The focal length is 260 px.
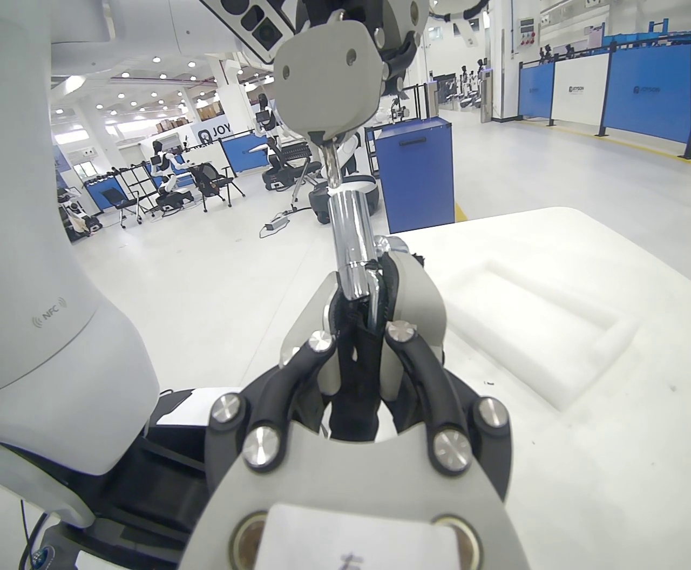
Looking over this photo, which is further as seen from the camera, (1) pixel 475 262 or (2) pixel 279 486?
(1) pixel 475 262

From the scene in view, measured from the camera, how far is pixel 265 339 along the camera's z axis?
1.619 meters

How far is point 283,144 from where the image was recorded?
444.5 cm

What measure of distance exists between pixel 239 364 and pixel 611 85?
540.6cm

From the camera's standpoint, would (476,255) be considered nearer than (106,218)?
Yes

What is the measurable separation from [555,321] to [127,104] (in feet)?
27.532

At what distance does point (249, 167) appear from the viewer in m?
5.865

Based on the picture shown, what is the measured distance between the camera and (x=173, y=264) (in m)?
2.925

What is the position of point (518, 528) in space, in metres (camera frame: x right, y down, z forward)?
(0.145, 0.224, 0.212)

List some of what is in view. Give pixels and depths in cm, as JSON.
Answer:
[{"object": "key", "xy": [329, 163], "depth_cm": 12.8}, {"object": "lock", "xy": [349, 237], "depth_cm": 11.5}]

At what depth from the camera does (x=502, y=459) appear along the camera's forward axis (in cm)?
6.1

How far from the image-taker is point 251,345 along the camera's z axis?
160.2 centimetres

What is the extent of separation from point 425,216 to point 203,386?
1.653 m

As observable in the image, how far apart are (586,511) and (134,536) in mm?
818

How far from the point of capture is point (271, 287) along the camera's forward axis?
2.107m

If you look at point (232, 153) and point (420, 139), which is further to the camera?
point (232, 153)

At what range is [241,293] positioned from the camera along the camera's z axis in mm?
2122

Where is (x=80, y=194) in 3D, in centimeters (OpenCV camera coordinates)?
(-601.2, -177.1, 515.9)
